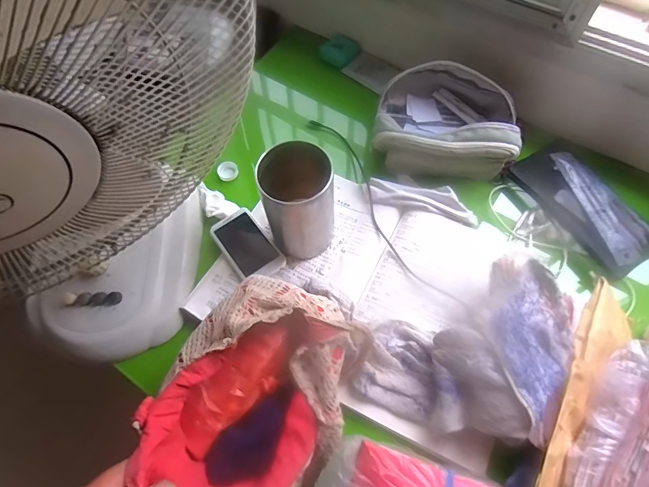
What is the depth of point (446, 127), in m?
0.579
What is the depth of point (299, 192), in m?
0.464
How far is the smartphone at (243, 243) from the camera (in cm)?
55.6
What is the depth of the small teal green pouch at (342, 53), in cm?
75.3
